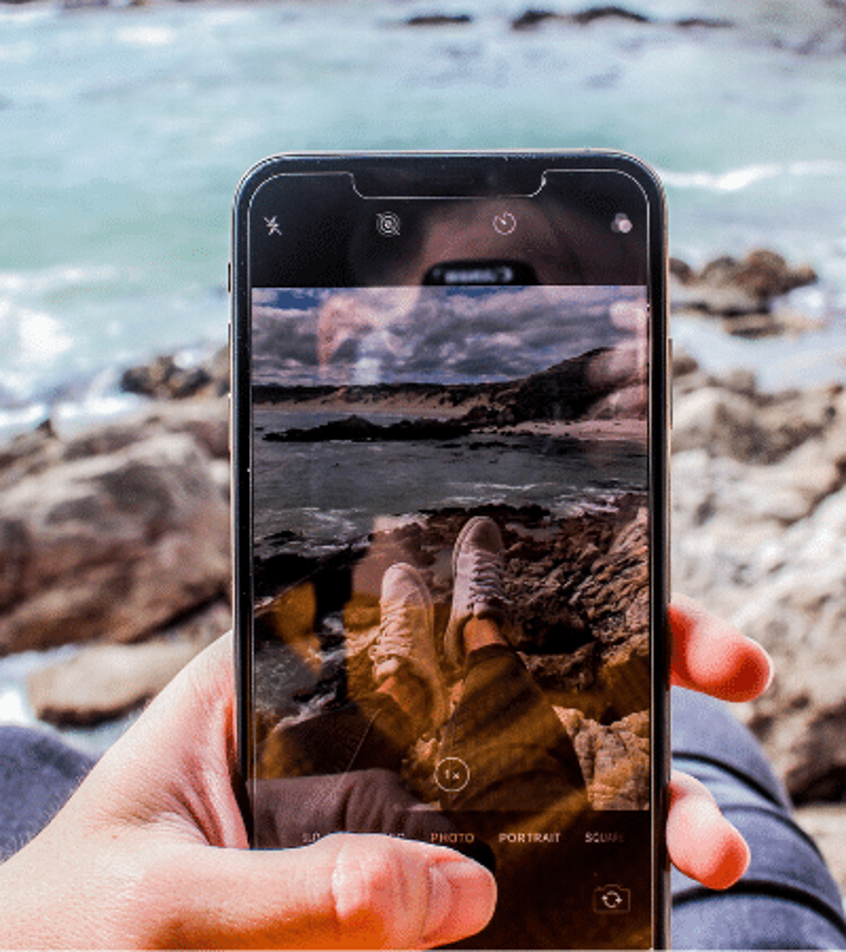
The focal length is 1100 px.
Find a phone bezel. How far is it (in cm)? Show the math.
Location: (656, 430)
Edges: (383, 157), (656, 944)
Apparent span = sqrt((656 - 383)^2 + (944 - 157)^2) = 833 px
Real span: about 13.4 cm
Depth = focal length * real span / apparent span = 1100 * 13.4 / 833 = 17.7 cm
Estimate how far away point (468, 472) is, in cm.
17.5
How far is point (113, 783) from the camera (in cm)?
16.8
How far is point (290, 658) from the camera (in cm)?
17.4
